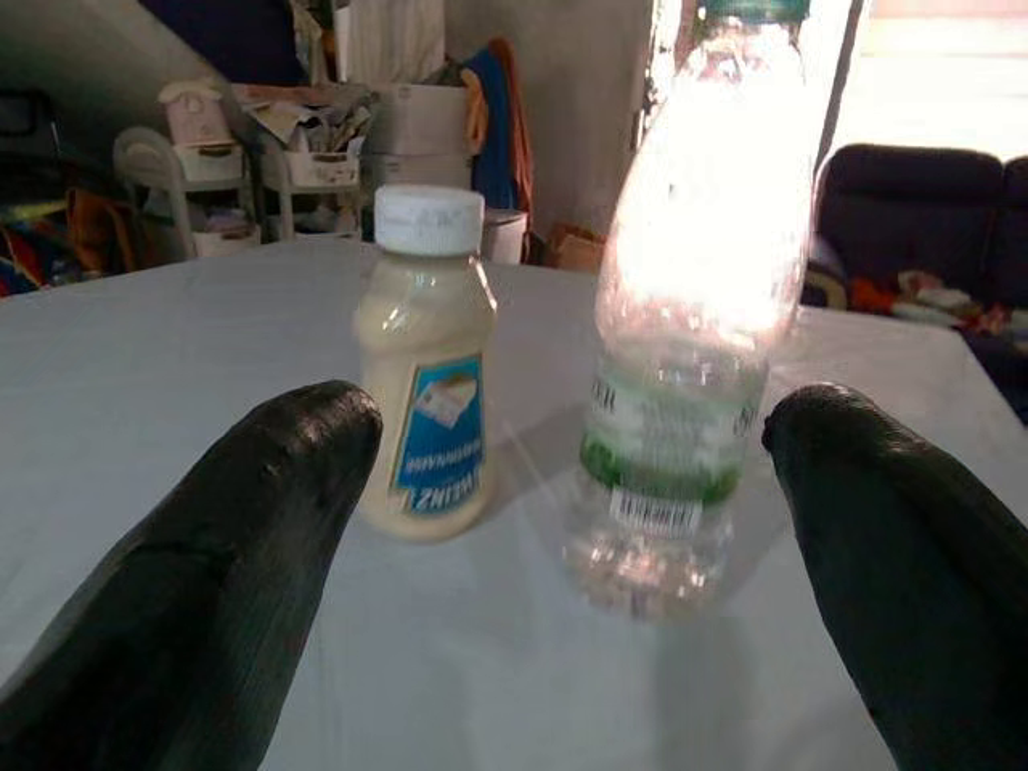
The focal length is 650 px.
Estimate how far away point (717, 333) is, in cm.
19.9
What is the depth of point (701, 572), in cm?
24.0
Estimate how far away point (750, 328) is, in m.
0.199
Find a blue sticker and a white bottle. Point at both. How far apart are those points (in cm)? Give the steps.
Blue sticker: pixel (440, 453), depth ≈ 25.3 cm
White bottle: pixel (426, 314), depth ≈ 22.9 cm
Difference across the image ≈ 5.2 cm
Depth difference = 25.3 − 22.9 = 2.4 cm
Total distance = √(difference across the image² + depth difference²) = √(5.2² + 2.4²) = 5.7 cm
